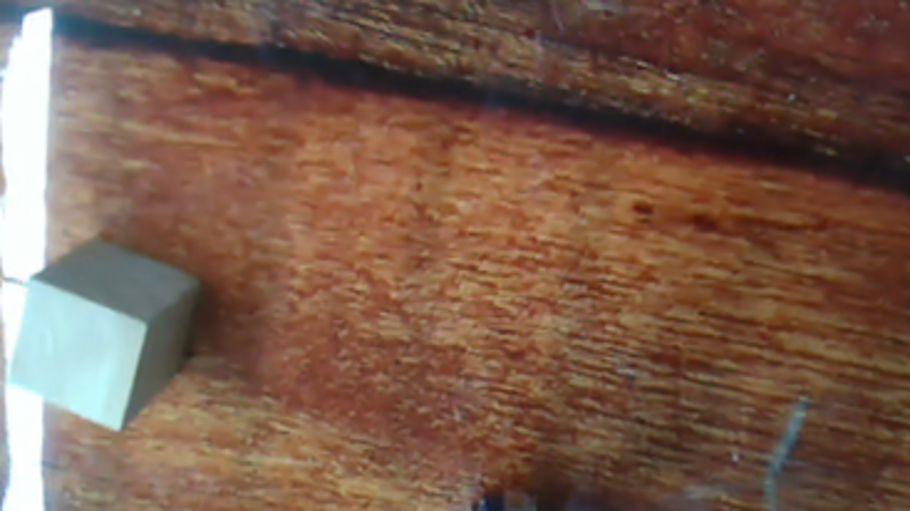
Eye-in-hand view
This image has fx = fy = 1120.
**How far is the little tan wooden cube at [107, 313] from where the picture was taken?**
Roughly 0.258 meters.

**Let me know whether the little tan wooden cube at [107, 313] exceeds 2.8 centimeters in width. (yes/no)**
Yes.

